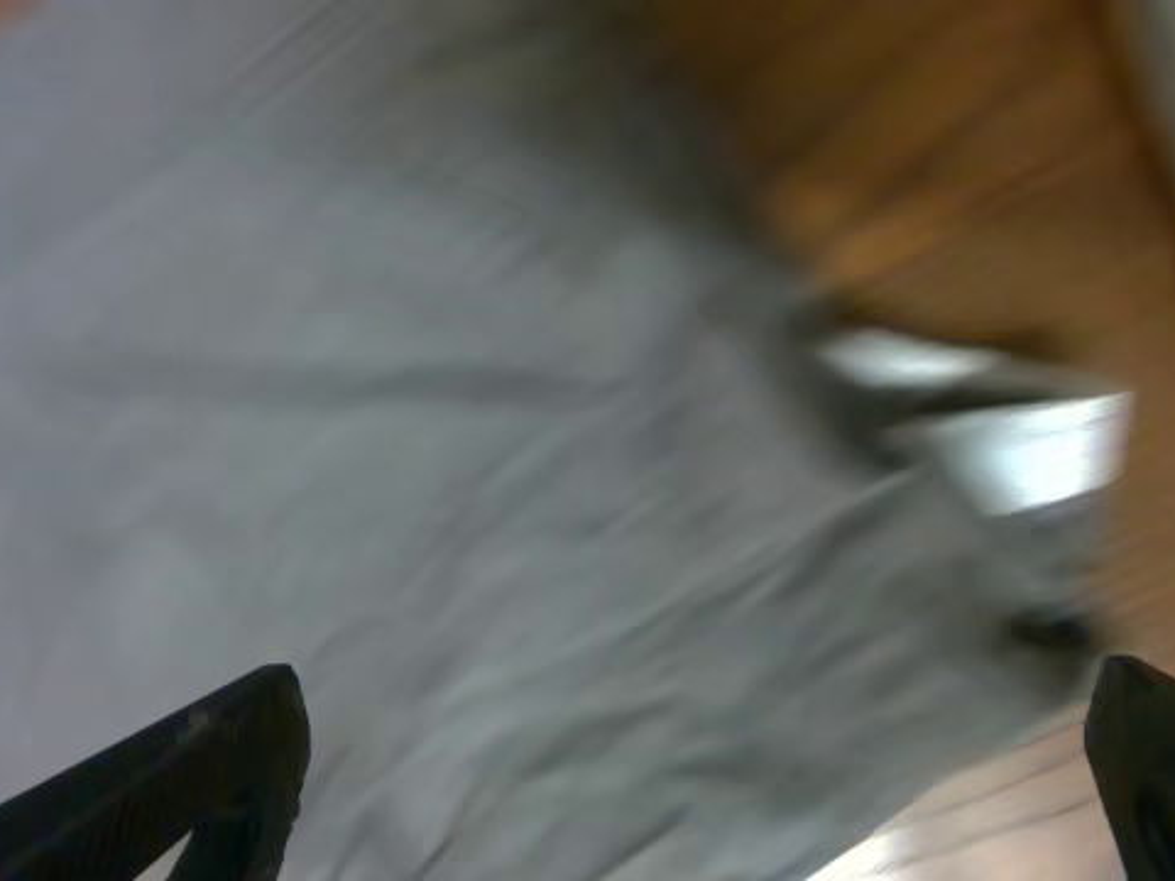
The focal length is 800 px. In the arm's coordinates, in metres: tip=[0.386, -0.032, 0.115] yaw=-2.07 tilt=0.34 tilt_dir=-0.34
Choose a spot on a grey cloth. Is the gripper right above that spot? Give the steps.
Grey cloth: pixel (363, 427)
Going straight down, the gripper lands at: (718, 520)
Offset right in the picture ~ -0.099 m
Offset up in the picture ~ 0.026 m
Picture right, in the arm's axes = (cos(yaw), sin(yaw)) = (cos(-2.07), sin(-2.07)) = (-0.479, -0.878)
Picture up, in the arm's axes = (-sin(yaw), cos(yaw)) = (0.878, -0.479)
Move = offset right * picture right + offset up * picture up = -0.099 * (-0.479, -0.878) + 0.026 * (0.878, -0.479) = (0.070, 0.074) m
New position = tip + move = (0.386, -0.032) + (0.070, 0.074) = (0.456, 0.042) m
Length of the move = sqrt(0.070**2 + 0.074**2) = 0.102 m
Lined up (within 0.02 m)? 0.102 >= 0.02, so no
